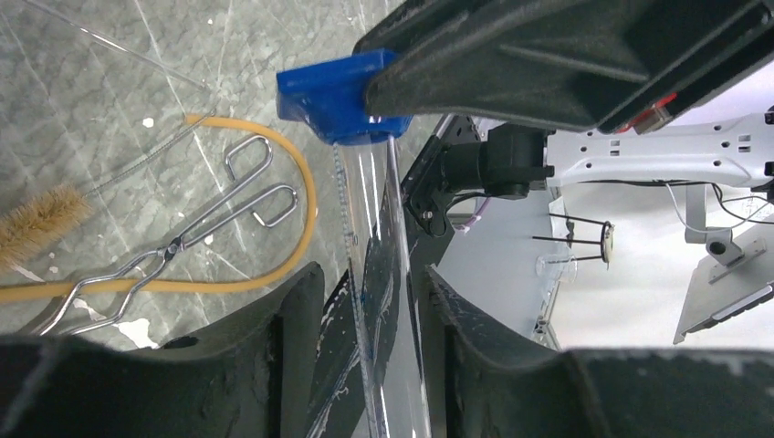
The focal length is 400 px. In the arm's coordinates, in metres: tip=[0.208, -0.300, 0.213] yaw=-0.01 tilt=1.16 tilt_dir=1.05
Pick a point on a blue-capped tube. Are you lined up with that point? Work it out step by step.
Blue-capped tube: pixel (370, 229)
Spot straight below the gripper: (165, 250)
Error right in the image ≈ -0.023 m (measured in the arm's xy plane; from this camera angle, the point appears right of the landing spot)
Error up in the image ≈ 0.014 m
Image right, in the arm's axes = (cos(yaw), sin(yaw)) = (cos(-0.01), sin(-0.01)) = (1.000, -0.010)
Image up, in the arm's axes = (-sin(yaw), cos(yaw)) = (0.010, 1.000)
Move = error right × image right + error up × image up = -0.023 × (1.000, -0.010) + 0.014 × (0.010, 1.000) = (-0.023, 0.014) m
Goal = tip + move = (0.208, -0.300) + (-0.023, 0.014) = (0.185, -0.286) m
Distance to move = √((-0.023)² + 0.014²) = 0.027 m
Lined up (within 0.02 m)? 0.027 ≥ 0.02, so no
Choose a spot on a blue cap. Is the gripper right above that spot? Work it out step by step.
Blue cap: pixel (336, 93)
Spot straight below the gripper: (165, 250)
Error right in the image ≈ -0.039 m (measured in the arm's xy plane; from this camera angle, the point appears right of the landing spot)
Error up in the image ≈ 0.050 m
Image right, in the arm's axes = (cos(yaw), sin(yaw)) = (cos(-0.01), sin(-0.01)) = (1.000, -0.010)
Image up, in the arm's axes = (-sin(yaw), cos(yaw)) = (0.010, 1.000)
Move = error right × image right + error up × image up = -0.039 × (1.000, -0.010) + 0.050 × (0.010, 1.000) = (-0.038, 0.050) m
Goal = tip + move = (0.208, -0.300) + (-0.038, 0.050) = (0.170, -0.250) m
Distance to move = √((-0.038)² + 0.050²) = 0.063 m
Lined up (within 0.02 m)? 0.063 ≥ 0.02, so no
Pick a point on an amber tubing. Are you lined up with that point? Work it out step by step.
Amber tubing: pixel (312, 199)
Spot straight below the gripper: (165, 250)
Error right in the image ≈ 0.132 m
Error up in the image ≈ 0.047 m
Image right, in the arm's axes = (cos(yaw), sin(yaw)) = (cos(-0.01), sin(-0.01)) = (1.000, -0.010)
Image up, in the arm's axes = (-sin(yaw), cos(yaw)) = (0.010, 1.000)
Move = error right × image right + error up × image up = 0.132 × (1.000, -0.010) + 0.047 × (0.010, 1.000) = (0.132, 0.046) m
Goal = tip + move = (0.208, -0.300) + (0.132, 0.046) = (0.340, -0.254) m
Distance to move = √(0.132² + 0.046²) = 0.140 m
Lined up (within 0.02 m)? 0.140 ≥ 0.02, so no
